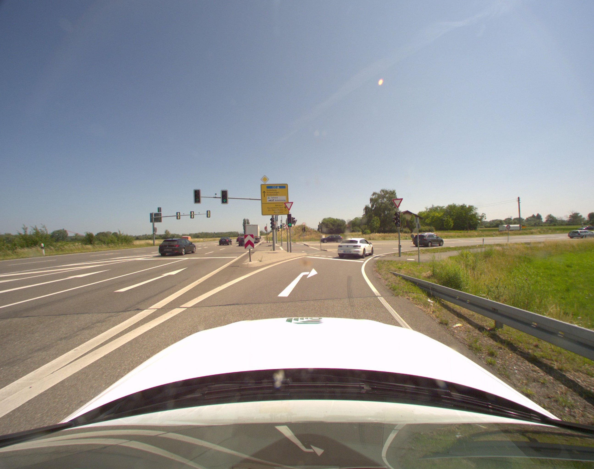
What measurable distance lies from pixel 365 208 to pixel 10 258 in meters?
75.7

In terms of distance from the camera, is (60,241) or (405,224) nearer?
(60,241)

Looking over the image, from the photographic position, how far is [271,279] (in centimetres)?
780

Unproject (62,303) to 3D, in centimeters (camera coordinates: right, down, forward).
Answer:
(-564, 164, 525)

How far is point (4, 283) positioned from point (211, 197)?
14.4 metres

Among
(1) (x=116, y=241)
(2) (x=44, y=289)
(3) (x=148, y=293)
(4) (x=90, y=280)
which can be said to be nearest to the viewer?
(3) (x=148, y=293)

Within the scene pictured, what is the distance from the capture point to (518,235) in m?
47.7

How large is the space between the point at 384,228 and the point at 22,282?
243ft

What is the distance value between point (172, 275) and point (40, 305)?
13.0 ft

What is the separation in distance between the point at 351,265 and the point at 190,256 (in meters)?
13.0

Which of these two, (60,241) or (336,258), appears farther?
(60,241)

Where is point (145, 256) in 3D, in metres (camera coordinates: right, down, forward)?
(-13.09, 1.90, 18.66)

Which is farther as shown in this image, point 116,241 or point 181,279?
point 116,241

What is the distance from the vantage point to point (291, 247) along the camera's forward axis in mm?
29466

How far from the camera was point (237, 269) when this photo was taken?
35.0ft

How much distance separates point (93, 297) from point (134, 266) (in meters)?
7.18

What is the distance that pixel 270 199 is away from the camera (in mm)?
21573

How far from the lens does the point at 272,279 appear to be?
7.75 m

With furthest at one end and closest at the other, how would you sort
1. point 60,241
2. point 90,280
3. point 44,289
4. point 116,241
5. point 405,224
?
point 405,224
point 116,241
point 60,241
point 90,280
point 44,289

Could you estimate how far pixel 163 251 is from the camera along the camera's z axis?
1683 cm

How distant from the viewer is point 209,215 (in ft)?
140

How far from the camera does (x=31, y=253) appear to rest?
796 inches

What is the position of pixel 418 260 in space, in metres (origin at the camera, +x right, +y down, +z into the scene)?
(7.94, 1.81, 15.11)
